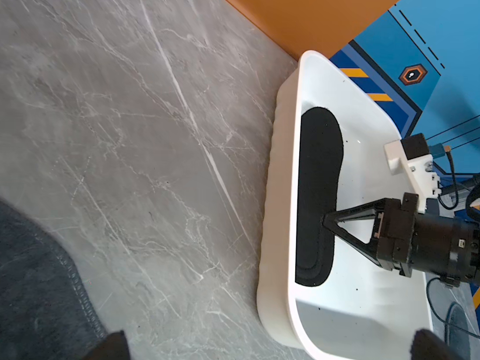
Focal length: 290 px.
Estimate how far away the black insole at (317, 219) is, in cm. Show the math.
Real span ≈ 25.0 cm
Opposite edges: (315, 285), (323, 108)
Span in pixels = sqrt((323 - 315)^2 + (285 - 108)^2) = 177 px
Distance from the camera = focal length * real span / span in pixels = 290 * 25.0 / 177 = 41.0 cm
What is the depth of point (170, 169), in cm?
28.5
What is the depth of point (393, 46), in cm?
49.1
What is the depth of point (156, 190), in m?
0.269
